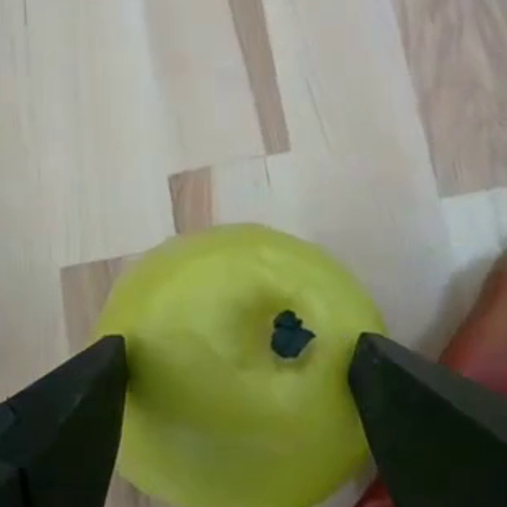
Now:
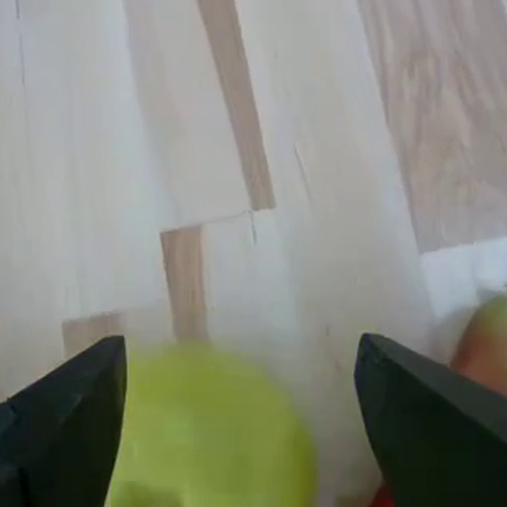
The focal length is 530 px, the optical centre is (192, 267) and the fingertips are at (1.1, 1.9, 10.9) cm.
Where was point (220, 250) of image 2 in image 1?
[231, 193]
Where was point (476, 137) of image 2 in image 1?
[498, 80]
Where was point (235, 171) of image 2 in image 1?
[248, 113]
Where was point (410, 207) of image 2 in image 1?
[430, 152]
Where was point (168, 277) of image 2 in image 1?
[176, 221]
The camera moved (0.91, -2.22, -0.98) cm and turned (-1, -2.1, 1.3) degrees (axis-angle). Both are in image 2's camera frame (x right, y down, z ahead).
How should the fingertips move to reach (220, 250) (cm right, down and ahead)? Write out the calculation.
In image 1: (231, 193)
Lens distortion: small
Corrected for the turn = (231, 193) rotated by (1, 2.1, -1.3) degrees = (249, 182)
Shift in y = 182 - 250 = -68 px
Pixels from centre = 182 - 267 = -85 px
Depth = (focal length * move down - pixels from centre * move ahead) / shift = (530 * (-2.22) - (-85) * (-0.98)) / (-68) = (-1176.6 - 83.3) / (-68) = -1259.9 / (-68) = 18.5 cm
Right of the camera = (x - centre x) * depth / focal length = (220 - 192) * 18.5 / 530 = 1.0 cm
Down from the camera = (y - centre y) * depth / focal length = (250 - 267) * 18.5 / 530 = -0.6 cm
From the fingertips = (right, down, depth) - fingertips = (1.0, -0.6, 18.5) - (1.1, 1.9, 10.9) = (-0.1, -2.5, 7.6) cm
Would the fingertips close on that exact spot? no
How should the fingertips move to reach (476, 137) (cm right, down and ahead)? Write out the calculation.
In image 1: (498, 80)
Lens distortion: small
Corrected for the turn = (498, 80) rotated by (1, 2.1, -1.3) degrees = (522, 58)
Shift in y = 58 - 137 = -79 px
Pixels from centre = 58 - 267 = -209 px
Depth = (focal length * move down - pixels from centre * move ahead) / shift = (530 * (-2.22) - (-209) * (-0.98)) / (-79) = (-1176.6 - 204.82) / (-79) = -1381.42 / (-79) = 17.5 cm
Right of the camera = (x - centre x) * depth / focal length = (476 - 192) * 17.5 / 530 = 9.4 cm
Down from the camera = (y - centre y) * depth / focal length = (137 - 267) * 17.5 / 530 = -4.3 cm
From the fingertips = (right, down, depth) - fingertips = (9.4, -4.3, 17.5) - (1.1, 1.9, 10.9) = (8.3, -6.2, 6.6) cm
Would the fingertips close on that exact spot? no
